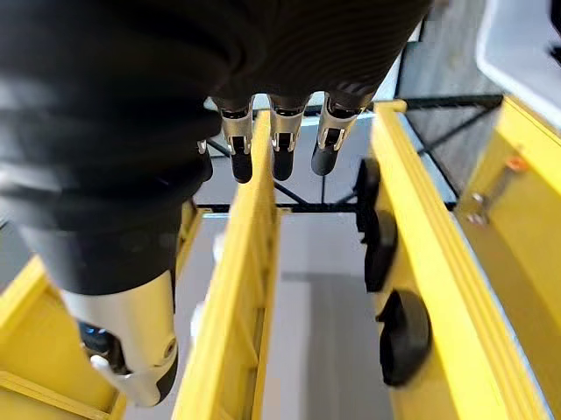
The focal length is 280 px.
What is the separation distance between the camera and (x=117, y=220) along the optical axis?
66mm

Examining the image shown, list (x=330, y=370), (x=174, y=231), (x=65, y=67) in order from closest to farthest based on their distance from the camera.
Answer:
(x=65, y=67)
(x=174, y=231)
(x=330, y=370)

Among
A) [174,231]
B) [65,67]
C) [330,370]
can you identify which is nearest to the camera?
[65,67]

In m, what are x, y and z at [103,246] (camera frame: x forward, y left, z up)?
(0.070, 0.041, -0.005)

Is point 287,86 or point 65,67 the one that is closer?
point 65,67

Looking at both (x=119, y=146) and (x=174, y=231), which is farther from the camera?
(x=174, y=231)

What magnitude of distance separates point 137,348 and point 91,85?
3.21 inches

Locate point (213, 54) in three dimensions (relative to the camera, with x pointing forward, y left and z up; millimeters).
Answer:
(61, 12, 38)

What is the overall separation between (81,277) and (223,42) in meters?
0.07

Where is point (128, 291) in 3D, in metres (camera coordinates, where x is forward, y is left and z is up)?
(0.081, 0.040, -0.019)

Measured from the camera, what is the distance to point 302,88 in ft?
0.30

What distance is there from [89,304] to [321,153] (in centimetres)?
14.9

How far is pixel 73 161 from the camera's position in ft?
0.19

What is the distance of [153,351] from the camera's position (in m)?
0.10

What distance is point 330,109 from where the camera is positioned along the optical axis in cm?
13.8

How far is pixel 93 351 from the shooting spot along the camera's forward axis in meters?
0.09

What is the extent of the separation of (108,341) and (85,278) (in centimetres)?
2.8

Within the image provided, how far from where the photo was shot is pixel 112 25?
0.158ft

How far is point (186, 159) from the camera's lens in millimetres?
72

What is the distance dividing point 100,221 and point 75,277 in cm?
2.1

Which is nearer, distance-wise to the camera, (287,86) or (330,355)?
(287,86)

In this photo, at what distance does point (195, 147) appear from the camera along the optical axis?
0.240ft

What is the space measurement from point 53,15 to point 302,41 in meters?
0.06
